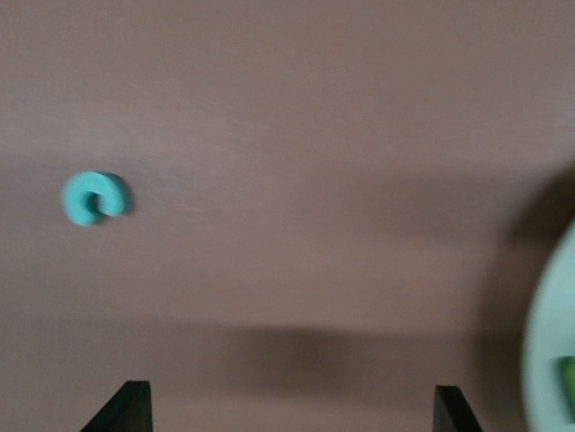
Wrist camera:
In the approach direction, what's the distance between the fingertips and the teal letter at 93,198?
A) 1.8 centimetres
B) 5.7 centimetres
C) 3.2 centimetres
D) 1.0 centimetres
B

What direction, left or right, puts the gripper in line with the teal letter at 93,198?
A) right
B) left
B

